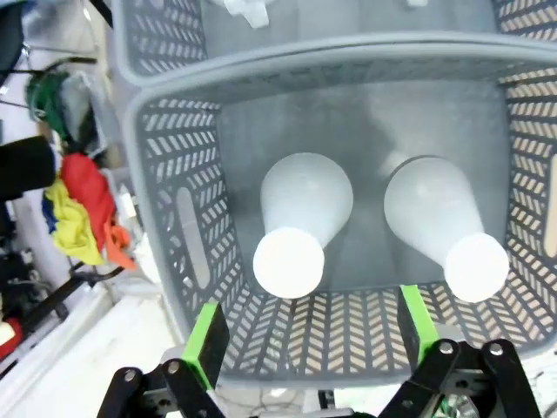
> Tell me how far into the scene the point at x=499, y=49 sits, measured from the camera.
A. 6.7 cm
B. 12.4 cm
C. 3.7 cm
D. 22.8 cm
B.
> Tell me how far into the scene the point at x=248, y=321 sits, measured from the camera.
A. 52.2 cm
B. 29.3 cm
B.
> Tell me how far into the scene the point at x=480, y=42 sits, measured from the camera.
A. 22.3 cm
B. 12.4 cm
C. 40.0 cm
B.
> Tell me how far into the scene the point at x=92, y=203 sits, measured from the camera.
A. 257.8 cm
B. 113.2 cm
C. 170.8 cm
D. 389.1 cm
B.
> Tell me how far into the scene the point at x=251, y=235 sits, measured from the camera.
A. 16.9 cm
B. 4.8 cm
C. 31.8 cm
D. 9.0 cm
C.
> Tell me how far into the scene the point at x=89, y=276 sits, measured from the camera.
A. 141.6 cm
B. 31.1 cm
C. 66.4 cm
A.
